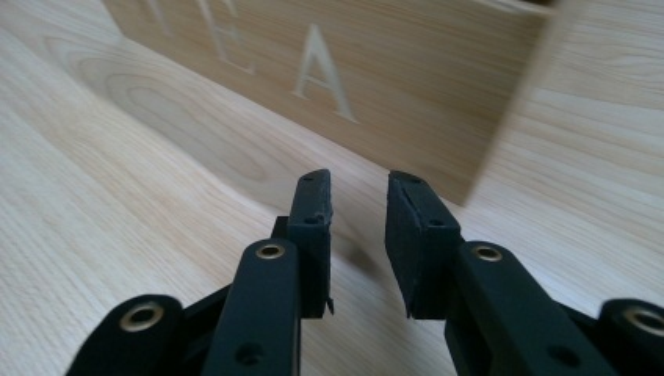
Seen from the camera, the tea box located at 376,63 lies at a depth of 4 inches.
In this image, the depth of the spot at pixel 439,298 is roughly 3 inches.
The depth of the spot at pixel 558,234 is 5 inches.
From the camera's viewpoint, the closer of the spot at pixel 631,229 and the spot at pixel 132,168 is the spot at pixel 631,229.
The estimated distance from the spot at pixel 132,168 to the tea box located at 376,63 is 5 inches.
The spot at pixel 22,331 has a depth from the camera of 5 inches.
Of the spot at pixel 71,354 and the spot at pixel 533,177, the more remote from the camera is the spot at pixel 533,177.
